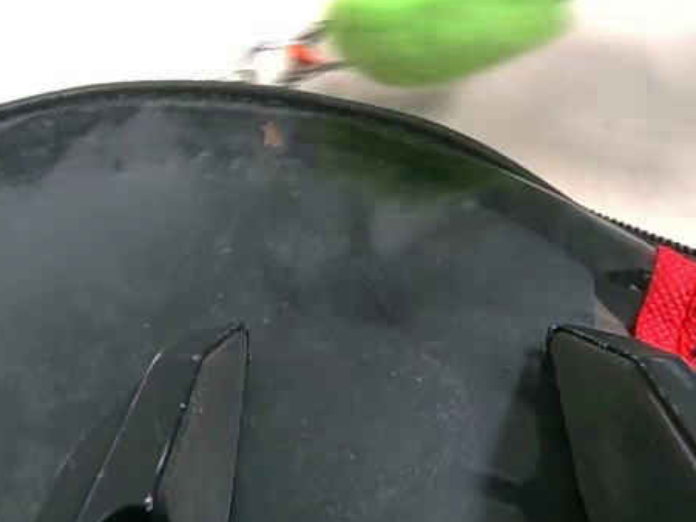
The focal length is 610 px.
<question>For the point at (x=520, y=516) and the point at (x=506, y=216), which is farther from the camera?</question>
<answer>The point at (x=506, y=216).</answer>
<question>Tell me how far into the scene the point at (x=508, y=388) sits, measured from the camera. Round it. Don't use digits.</question>
<answer>Ten centimetres.</answer>
<question>What distance separates the point at (x=668, y=289) from the camera? Round it. Don't use digits.</question>
<answer>Eleven centimetres.</answer>
<question>depth check: the point at (x=16, y=199) beyond the point at (x=625, y=96)? Yes or no?</question>
<answer>No.</answer>
<question>How far away from the viewer does the point at (x=267, y=444) sit? Round it. Don't use digits.</question>
<answer>Ten centimetres.</answer>
<question>What is the Euclidean distance between the point at (x=16, y=199) and the point at (x=267, y=444)? Round it. Don't use digits.</question>
<answer>Eight centimetres.</answer>
